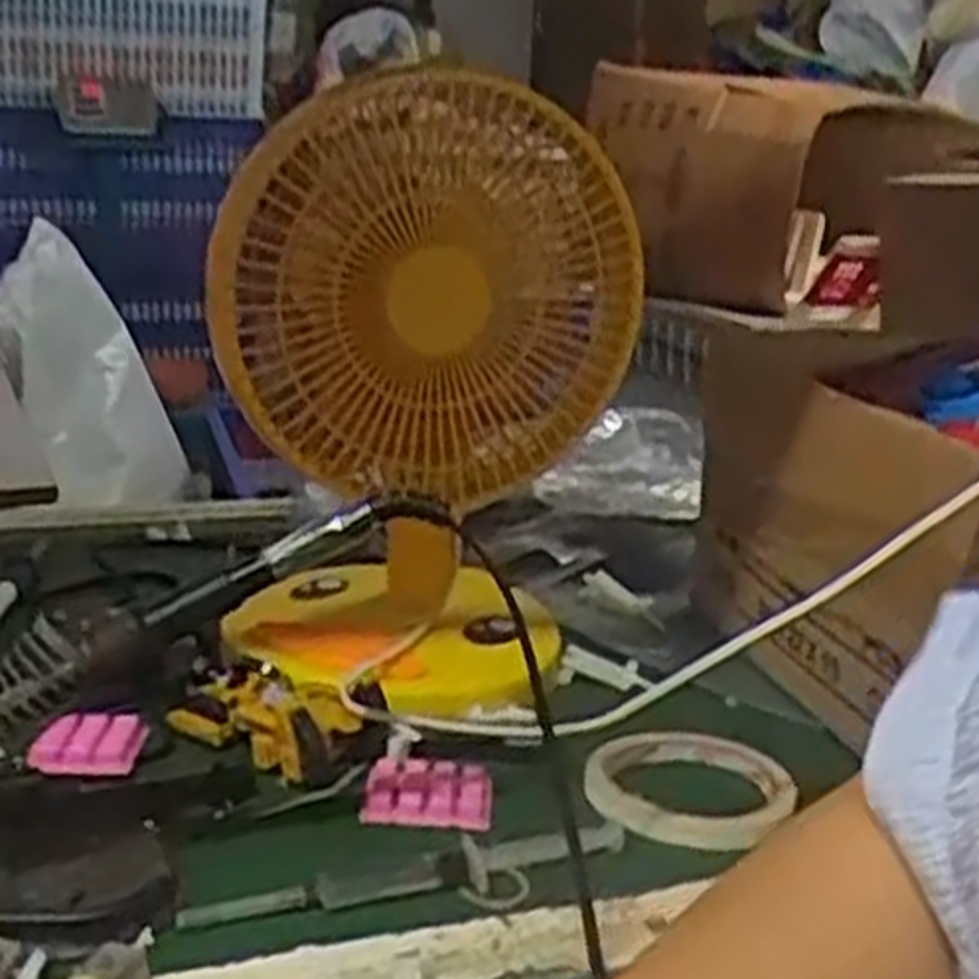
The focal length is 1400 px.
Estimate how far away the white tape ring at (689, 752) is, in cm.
67.4
